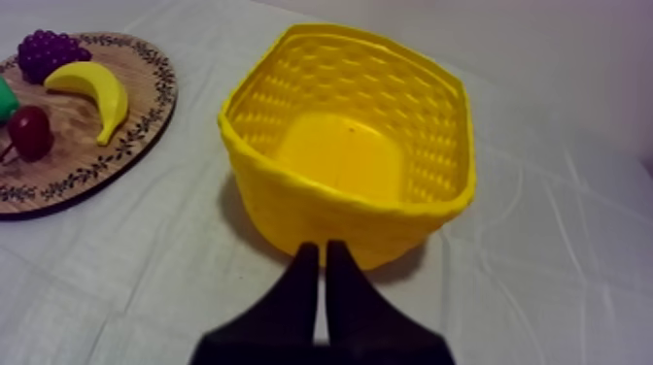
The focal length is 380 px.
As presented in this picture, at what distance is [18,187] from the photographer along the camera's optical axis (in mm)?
247

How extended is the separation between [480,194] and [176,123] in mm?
333

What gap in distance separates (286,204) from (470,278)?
0.194m

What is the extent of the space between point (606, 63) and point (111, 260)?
0.770 m

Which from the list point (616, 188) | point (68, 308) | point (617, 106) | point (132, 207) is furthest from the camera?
point (617, 106)

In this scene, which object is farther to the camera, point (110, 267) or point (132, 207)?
point (132, 207)

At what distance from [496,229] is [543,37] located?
383mm

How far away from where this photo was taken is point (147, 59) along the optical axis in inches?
15.49

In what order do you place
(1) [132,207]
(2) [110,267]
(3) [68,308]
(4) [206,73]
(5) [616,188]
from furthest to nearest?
(5) [616,188] > (4) [206,73] > (1) [132,207] > (2) [110,267] > (3) [68,308]

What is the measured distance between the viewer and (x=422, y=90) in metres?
0.374

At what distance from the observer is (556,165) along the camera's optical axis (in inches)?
19.37

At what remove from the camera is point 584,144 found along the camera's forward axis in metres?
0.569

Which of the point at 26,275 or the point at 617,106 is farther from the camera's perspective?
the point at 617,106

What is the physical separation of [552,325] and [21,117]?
0.541 m

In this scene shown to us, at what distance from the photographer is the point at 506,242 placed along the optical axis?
0.364 m

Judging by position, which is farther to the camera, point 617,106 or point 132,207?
point 617,106

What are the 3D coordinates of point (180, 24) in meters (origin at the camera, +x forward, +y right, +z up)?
(0.482, -0.229, 0.233)

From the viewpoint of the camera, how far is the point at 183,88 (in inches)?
15.36

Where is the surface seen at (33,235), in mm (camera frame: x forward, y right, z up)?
(232, -247, -42)

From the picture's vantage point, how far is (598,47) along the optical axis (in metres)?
0.519

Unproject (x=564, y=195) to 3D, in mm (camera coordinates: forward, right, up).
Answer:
(448, 309, -16)

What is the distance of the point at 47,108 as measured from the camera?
32.0 cm

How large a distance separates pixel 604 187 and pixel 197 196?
1.915 feet
